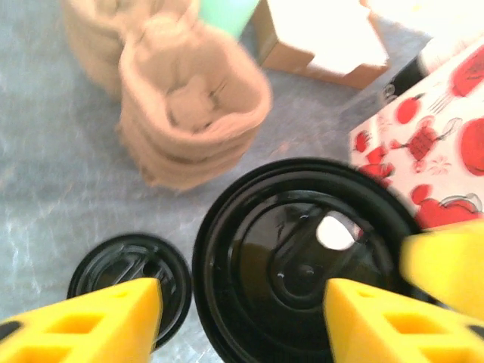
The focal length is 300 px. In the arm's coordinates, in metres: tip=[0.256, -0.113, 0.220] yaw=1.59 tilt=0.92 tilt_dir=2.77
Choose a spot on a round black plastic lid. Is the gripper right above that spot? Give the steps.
Round black plastic lid: at (126, 257)
Going straight down, the gripper lands at: (211, 293)
Error right in the image: about -0.022 m
Error up in the image: about 0.029 m
Image right, in the arm's axes = (cos(yaw), sin(yaw)) = (cos(1.59), sin(1.59)) = (-0.019, 1.000)
Image up, in the arm's axes = (-sin(yaw), cos(yaw)) = (-1.000, -0.019)
Move = error right * image right + error up * image up = -0.022 * (-0.019, 1.000) + 0.029 * (-1.000, -0.019) = (-0.029, -0.023) m
Target = tip + move = (0.256, -0.113) + (-0.029, -0.023) = (0.227, -0.136) m
Distance to move = sqrt((-0.029)^2 + (-0.023)^2) = 0.037 m
Lined up (within 0.02 m)? 0.037 >= 0.02, so no
